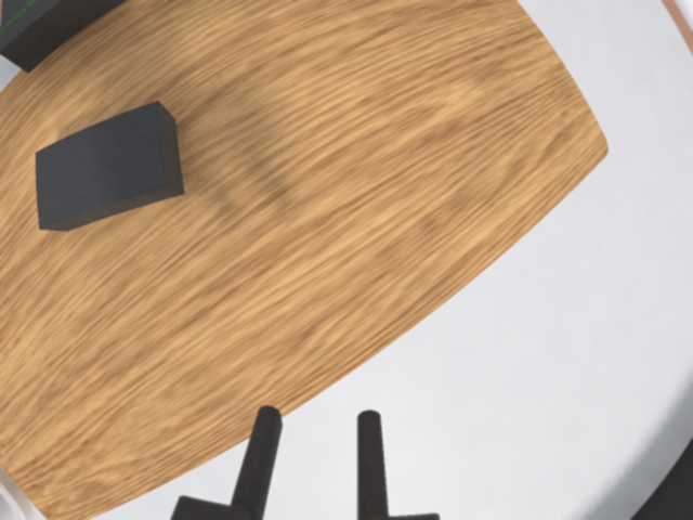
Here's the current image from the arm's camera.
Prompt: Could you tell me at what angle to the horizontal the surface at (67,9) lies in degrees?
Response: 90

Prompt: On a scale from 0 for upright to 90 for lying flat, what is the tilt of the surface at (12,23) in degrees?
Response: 90

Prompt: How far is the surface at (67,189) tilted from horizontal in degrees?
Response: 0

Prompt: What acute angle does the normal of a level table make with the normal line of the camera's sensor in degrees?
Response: 9

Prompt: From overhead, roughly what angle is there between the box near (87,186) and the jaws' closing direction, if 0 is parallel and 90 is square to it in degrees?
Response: 13

